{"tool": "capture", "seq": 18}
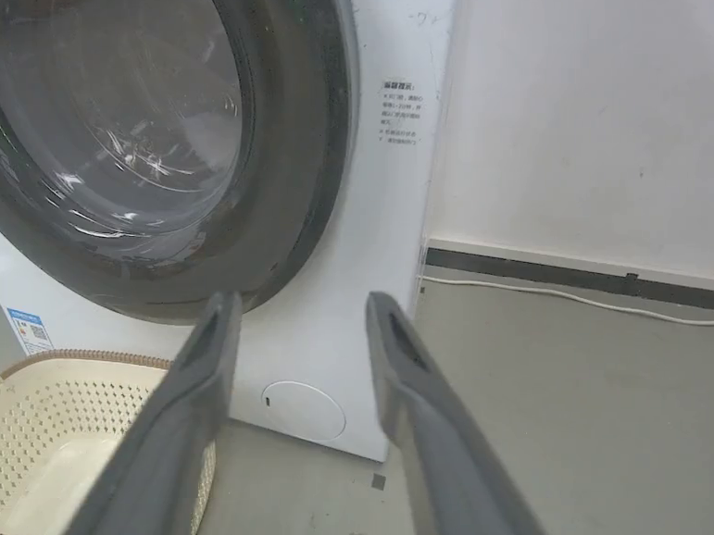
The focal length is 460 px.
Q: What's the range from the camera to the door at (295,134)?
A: I'd estimate 12.7 in.
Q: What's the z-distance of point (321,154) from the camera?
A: 12.8 in from the camera.
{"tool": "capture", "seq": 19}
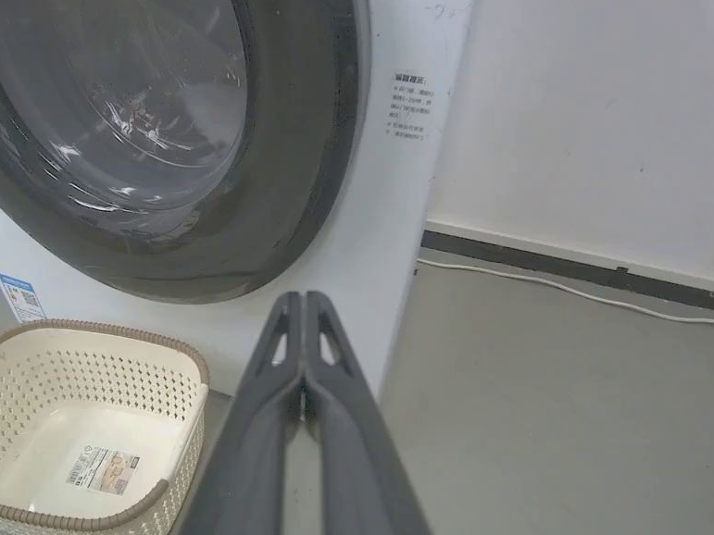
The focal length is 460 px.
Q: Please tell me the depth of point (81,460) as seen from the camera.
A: Around 21.6 in.
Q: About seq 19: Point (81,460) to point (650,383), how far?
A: My estimate is 34.9 in.
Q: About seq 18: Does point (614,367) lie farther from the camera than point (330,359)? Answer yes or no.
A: yes
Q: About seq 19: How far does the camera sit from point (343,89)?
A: Estimated at 11.6 in.
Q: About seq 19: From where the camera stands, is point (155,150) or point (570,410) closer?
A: Point (155,150), I think.
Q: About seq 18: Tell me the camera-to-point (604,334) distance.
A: Estimated at 34.7 in.
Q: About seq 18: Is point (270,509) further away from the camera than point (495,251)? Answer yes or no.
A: no
